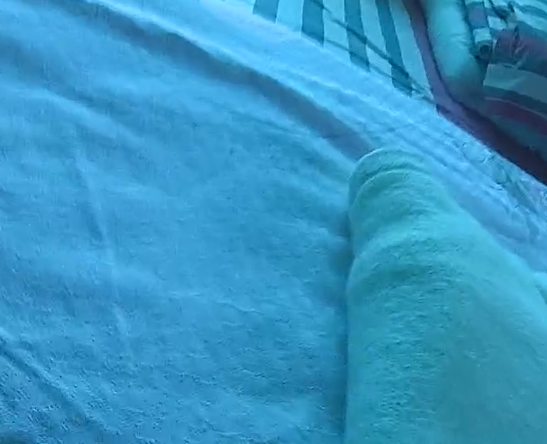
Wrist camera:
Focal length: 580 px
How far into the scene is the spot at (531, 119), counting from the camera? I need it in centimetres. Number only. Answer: 121.6
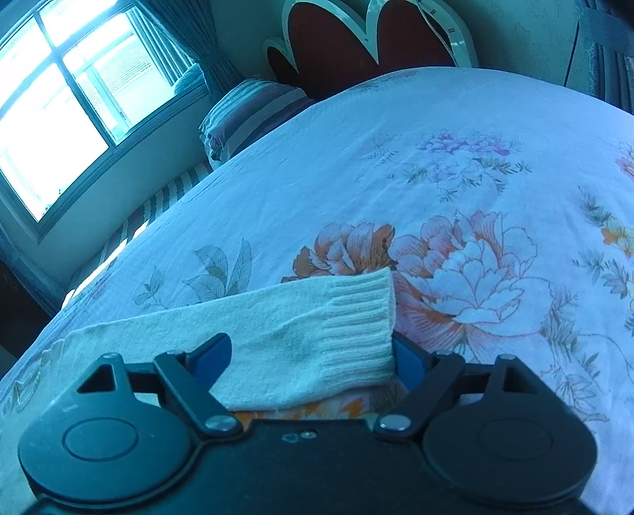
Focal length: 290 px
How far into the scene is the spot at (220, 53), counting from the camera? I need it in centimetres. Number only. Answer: 139.1
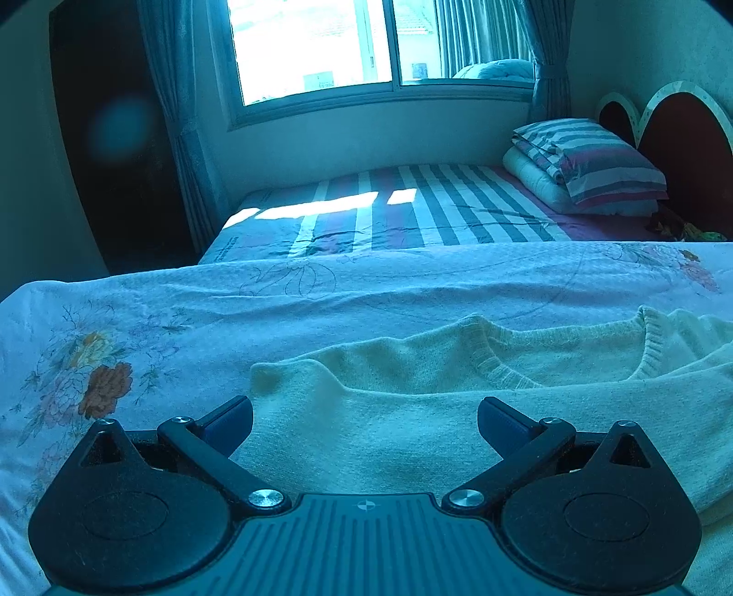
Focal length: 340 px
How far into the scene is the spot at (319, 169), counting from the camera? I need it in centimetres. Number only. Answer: 165.1
